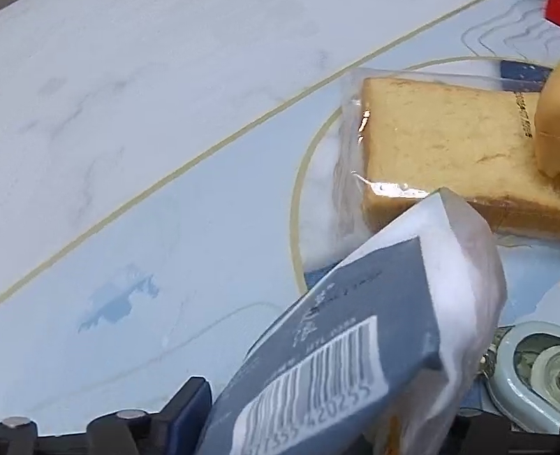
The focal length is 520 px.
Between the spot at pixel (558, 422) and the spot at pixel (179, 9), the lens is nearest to the spot at pixel (558, 422).
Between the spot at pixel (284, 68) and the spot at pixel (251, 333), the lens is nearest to the spot at pixel (251, 333).
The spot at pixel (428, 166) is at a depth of 20.7 cm.
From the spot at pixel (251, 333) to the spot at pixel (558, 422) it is 11.4 cm.
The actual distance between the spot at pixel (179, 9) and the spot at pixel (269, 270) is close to 23.5 cm.
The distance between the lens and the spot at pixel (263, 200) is 23.1 cm.
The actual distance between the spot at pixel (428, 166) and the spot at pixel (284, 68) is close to 12.3 cm.
